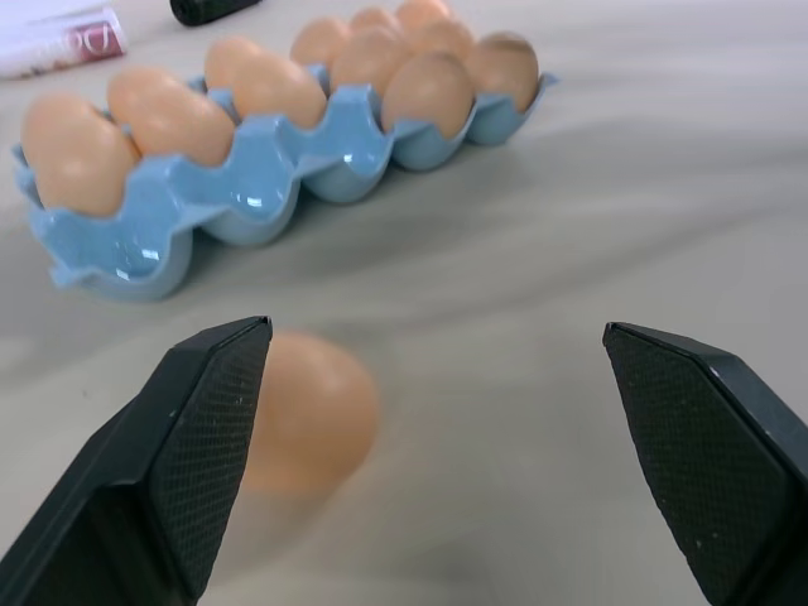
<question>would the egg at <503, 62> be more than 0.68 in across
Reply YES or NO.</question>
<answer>YES</answer>
